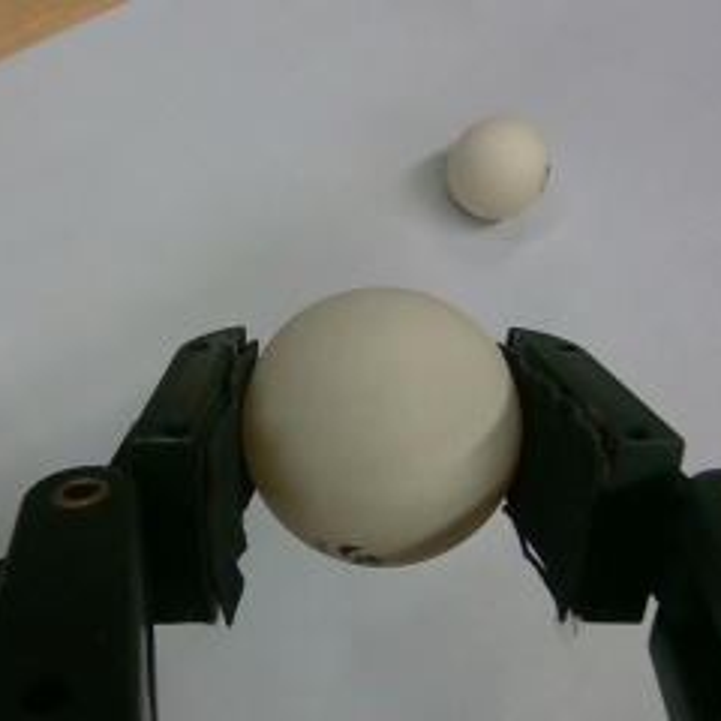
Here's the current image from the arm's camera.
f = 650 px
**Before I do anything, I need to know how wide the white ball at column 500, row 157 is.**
4 cm

